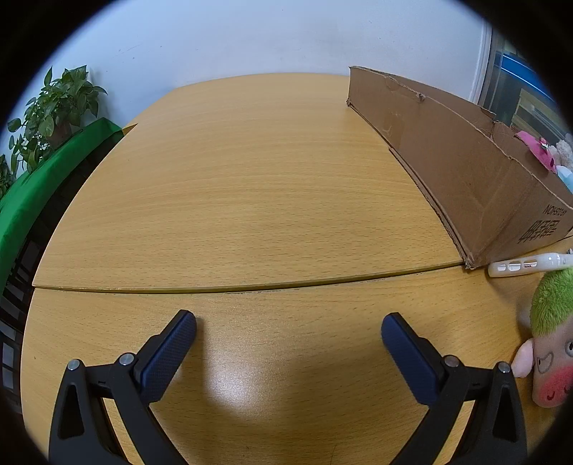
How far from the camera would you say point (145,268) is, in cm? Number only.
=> 12.9
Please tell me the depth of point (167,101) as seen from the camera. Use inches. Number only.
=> 16.7
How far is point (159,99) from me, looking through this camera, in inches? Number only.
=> 17.9
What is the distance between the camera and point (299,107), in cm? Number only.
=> 30.5
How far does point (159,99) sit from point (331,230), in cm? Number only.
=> 66.0
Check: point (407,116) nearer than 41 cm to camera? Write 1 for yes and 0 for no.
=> 1
